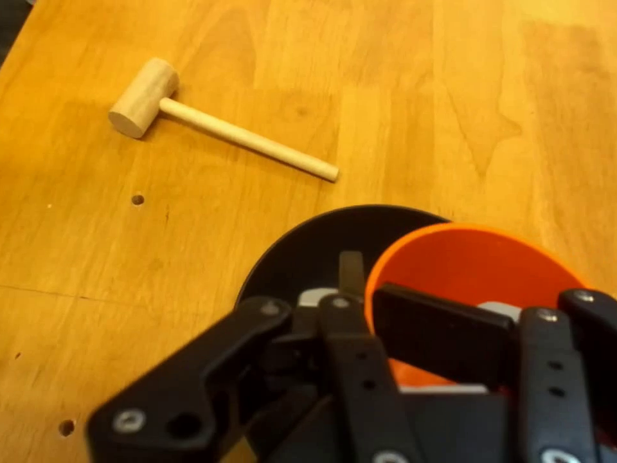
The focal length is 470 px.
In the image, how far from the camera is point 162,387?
91 millimetres

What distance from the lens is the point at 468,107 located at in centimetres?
40.3

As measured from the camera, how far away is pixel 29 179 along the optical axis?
0.344 meters

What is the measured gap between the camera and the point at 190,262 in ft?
1.064

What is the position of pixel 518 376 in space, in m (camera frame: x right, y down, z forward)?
(0.041, 0.028, 0.095)

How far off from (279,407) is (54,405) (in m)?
0.223

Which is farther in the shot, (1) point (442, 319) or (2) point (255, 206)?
(2) point (255, 206)

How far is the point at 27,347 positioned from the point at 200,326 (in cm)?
11.1

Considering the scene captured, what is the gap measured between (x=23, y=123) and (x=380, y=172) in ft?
0.945

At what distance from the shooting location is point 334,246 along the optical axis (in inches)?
11.07

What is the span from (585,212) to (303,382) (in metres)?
0.321

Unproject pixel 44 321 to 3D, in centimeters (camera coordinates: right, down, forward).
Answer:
(-17.4, 5.9, 29.8)

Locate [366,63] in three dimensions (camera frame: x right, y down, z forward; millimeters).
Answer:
(50, -147, 418)

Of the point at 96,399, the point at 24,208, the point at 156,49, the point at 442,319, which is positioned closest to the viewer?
the point at 442,319

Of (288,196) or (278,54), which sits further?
(278,54)

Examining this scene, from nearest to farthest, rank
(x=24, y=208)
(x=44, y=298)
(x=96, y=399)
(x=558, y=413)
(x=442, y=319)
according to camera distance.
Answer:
(x=558, y=413)
(x=442, y=319)
(x=96, y=399)
(x=44, y=298)
(x=24, y=208)

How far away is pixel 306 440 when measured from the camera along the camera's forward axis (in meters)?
0.084

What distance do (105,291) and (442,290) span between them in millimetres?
229

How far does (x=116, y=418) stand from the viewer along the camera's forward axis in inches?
3.25

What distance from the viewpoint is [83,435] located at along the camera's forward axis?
7.7cm

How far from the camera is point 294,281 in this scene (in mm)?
278

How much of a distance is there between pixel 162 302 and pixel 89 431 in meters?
0.240

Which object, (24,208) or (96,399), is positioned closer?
(96,399)
